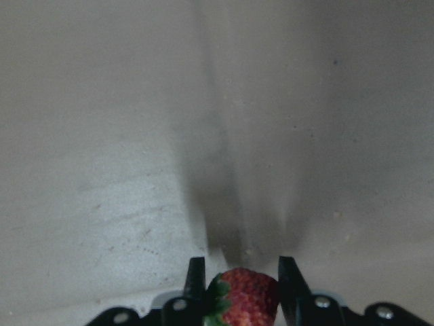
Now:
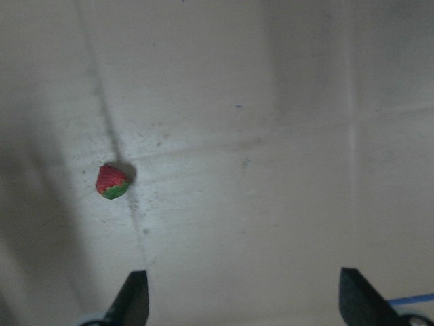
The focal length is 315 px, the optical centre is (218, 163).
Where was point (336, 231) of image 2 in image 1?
out of view
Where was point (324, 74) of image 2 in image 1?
out of view
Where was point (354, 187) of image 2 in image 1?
out of view
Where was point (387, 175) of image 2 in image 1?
out of view
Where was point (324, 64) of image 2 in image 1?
out of view
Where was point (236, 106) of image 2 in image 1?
out of view
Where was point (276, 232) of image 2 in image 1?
out of view
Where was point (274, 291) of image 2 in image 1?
out of view
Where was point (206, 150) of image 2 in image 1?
out of view
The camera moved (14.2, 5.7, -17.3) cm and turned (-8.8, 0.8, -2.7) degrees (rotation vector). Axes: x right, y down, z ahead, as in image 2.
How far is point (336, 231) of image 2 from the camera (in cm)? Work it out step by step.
Match in image 1: out of view, so can't triangulate
Depth by eye ≈ 33.9 cm
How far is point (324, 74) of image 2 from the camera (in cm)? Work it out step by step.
Match in image 1: out of view, so can't triangulate
Depth by eye ≈ 28.9 cm
